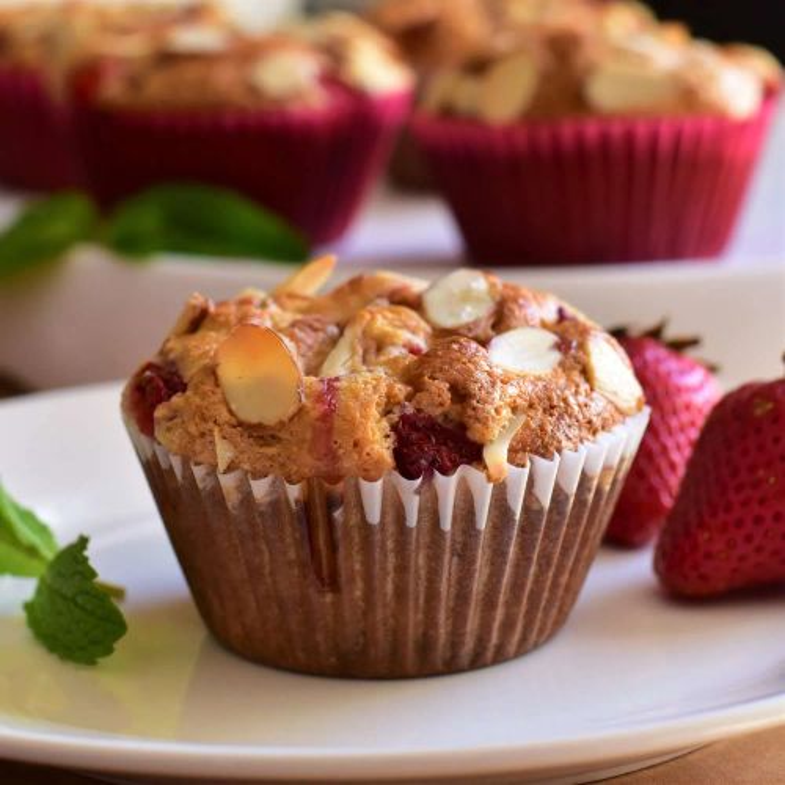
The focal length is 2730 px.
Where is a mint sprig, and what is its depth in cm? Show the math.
Location: (201, 225)
Edges: (110, 217), (302, 236)
Size in pixels = sqrt((302 - 110)**2 + (236 - 217)**2) = 193 px
Real size ~ 4.0 cm
Depth = focal length * real size / size in pixels = 2730 * 4.0 / 193 = 56.6 cm
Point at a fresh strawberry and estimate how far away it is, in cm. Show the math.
Location: (664, 432)
Edges: (638, 545), (679, 339)
Size in pixels = sqrt((679 - 638)**2 + (545 - 339)**2) = 210 px
Real size ~ 3.1 cm
Depth = focal length * real size / size in pixels = 2730 * 3.1 / 210 = 40.3 cm
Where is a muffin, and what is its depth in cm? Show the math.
Location: (387, 465)
Edges: (146, 470), (631, 456)
Size in pixels = sqrt((631 - 146)**2 + (470 - 456)**2) = 485 px
Real size ~ 6.5 cm
Depth = focal length * real size / size in pixels = 2730 * 6.5 / 485 = 36.6 cm
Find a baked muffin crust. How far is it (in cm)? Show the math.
Location: (383, 377)
Edges: (129, 387), (628, 368)
Size in pixels = sqrt((628 - 129)**2 + (387 - 368)**2) = 499 px
Real size ~ 6.6 cm
Depth = focal length * real size / size in pixels = 2730 * 6.6 / 499 = 36.1 cm
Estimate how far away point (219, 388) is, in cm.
35.8
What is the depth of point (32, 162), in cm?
73.2
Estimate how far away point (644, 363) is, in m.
0.408
